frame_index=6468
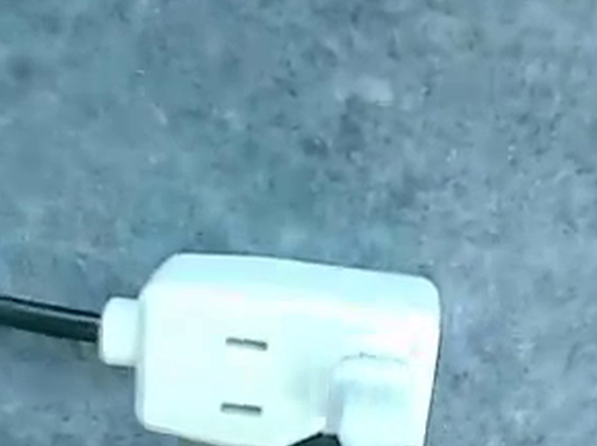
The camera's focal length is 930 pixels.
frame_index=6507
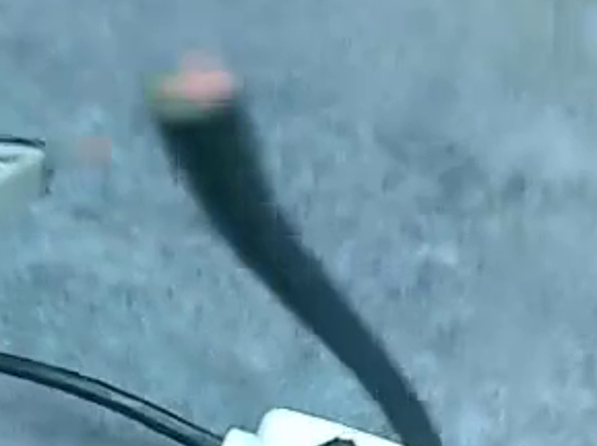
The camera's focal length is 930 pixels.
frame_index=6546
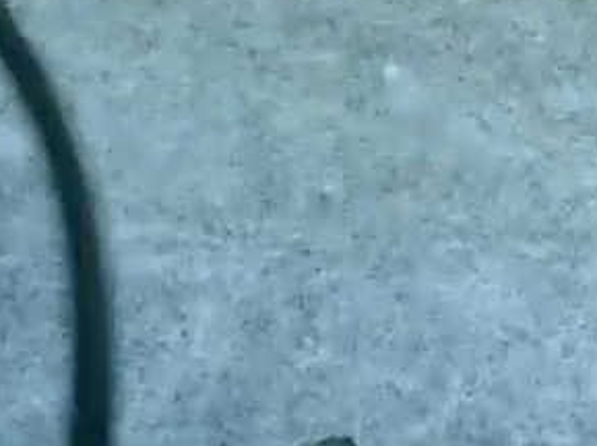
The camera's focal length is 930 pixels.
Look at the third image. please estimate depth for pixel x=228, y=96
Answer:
About 21.3 cm.
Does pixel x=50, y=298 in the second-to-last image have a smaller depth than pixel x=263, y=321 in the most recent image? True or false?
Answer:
False.
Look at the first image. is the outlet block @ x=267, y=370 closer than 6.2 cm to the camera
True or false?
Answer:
False.
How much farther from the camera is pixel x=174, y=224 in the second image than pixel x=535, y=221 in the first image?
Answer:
8.5 cm.
